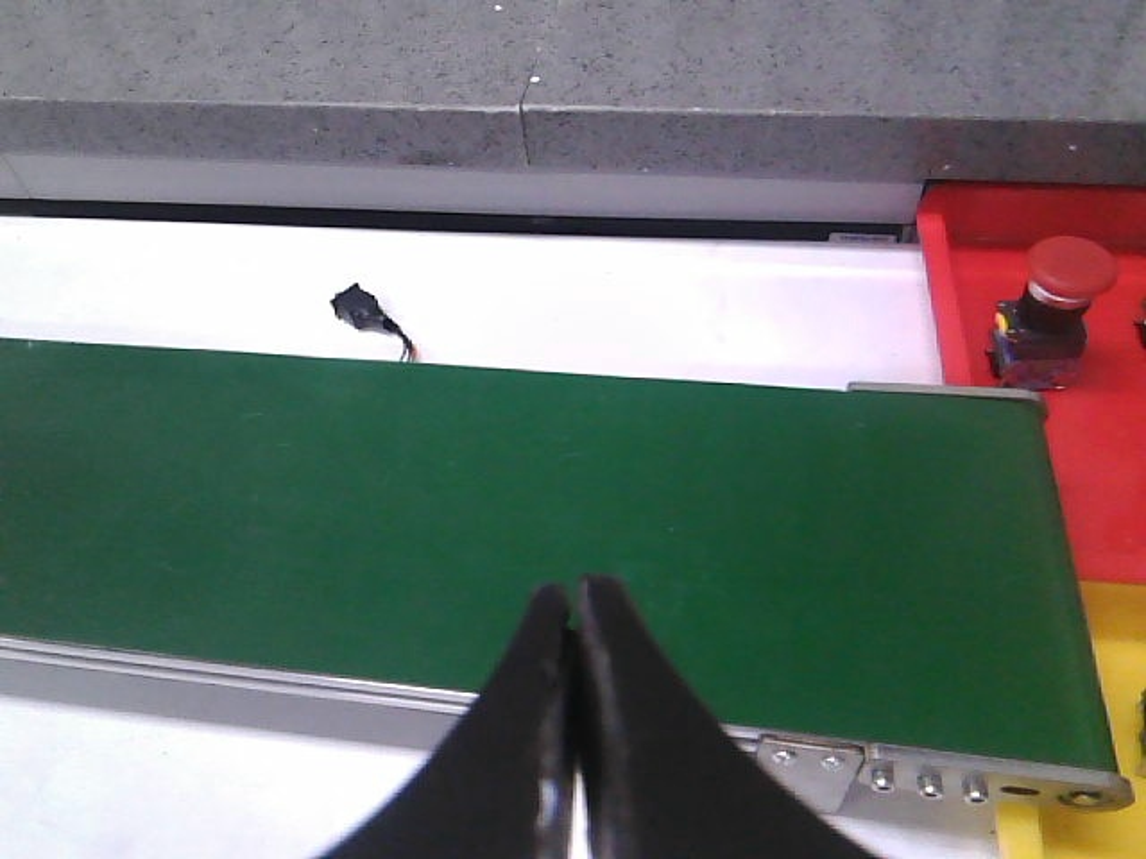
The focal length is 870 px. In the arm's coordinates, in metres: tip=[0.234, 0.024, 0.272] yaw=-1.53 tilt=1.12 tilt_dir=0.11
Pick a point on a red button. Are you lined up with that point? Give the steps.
Red button: pixel (1077, 269)
Where the gripper would land if it went straight down: below the image
Error right in the image ≈ 0.201 m
Error up in the image ≈ 0.249 m
Image right, in the arm's axes = (cos(yaw), sin(yaw)) = (cos(-1.53), sin(-1.53)) = (0.041, -0.999)
Image up, in the arm's axes = (-sin(yaw), cos(yaw)) = (0.999, 0.041)
Move = error right × image right + error up × image up = 0.201 × (0.041, -0.999) + 0.249 × (0.999, 0.041) = (0.257, -0.191) m
Goal = tip + move = (0.234, 0.024) + (0.257, -0.191) = (0.491, -0.167) m
Distance to move = √(0.257² + (-0.191)²) = 0.320 m
Lined up (within 0.02 m)? 0.320 ≥ 0.02, so no
